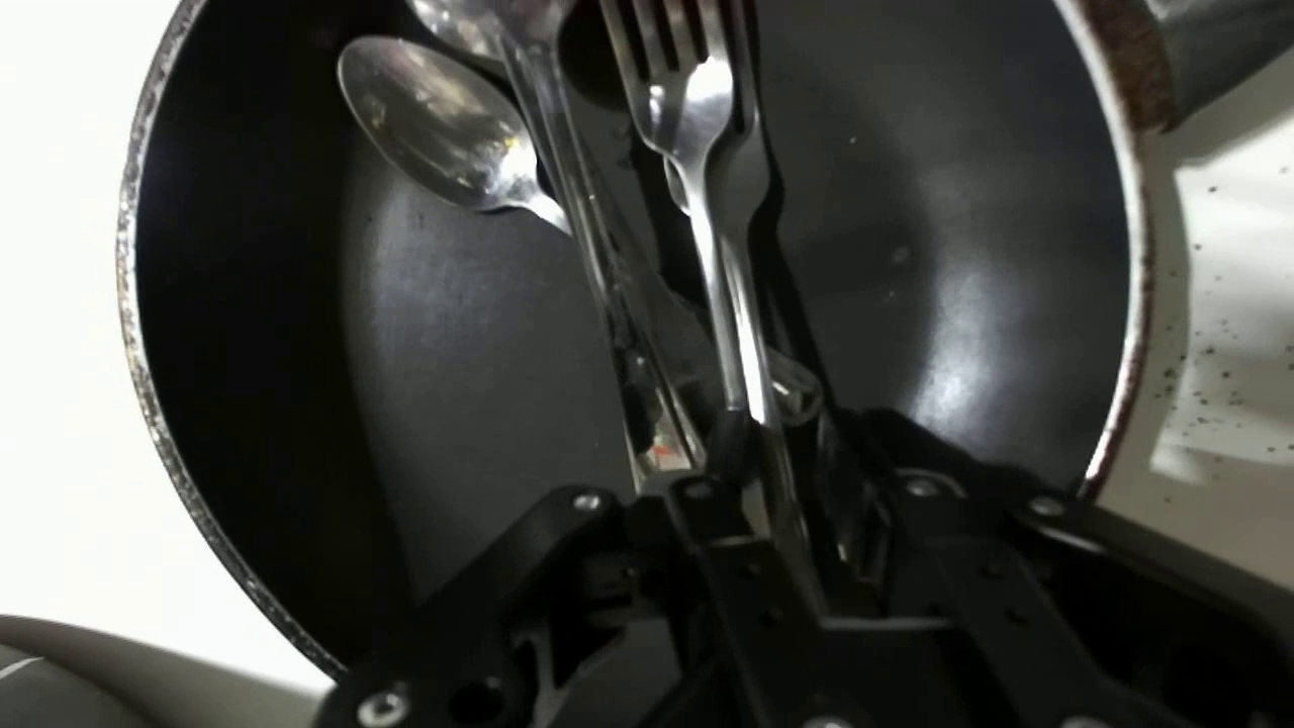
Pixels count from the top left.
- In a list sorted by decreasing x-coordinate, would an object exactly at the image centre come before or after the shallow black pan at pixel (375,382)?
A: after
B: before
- B
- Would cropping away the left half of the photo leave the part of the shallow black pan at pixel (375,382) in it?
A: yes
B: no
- B
